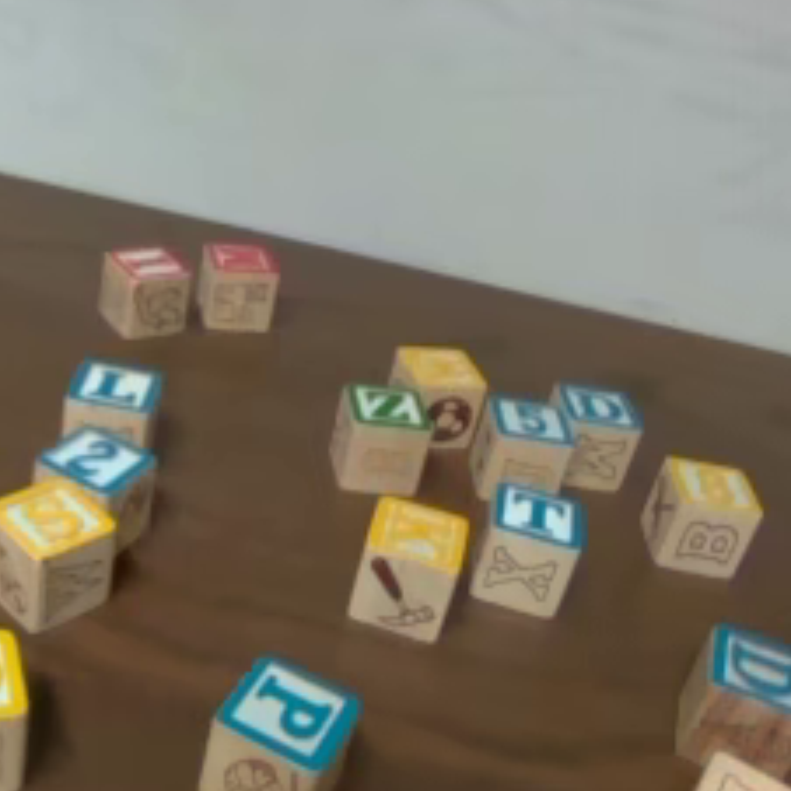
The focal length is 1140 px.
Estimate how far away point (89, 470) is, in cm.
35.8
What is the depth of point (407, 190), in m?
0.603
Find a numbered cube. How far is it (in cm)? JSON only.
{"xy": [288, 719], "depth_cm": 28.2}
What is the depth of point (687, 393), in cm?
54.5
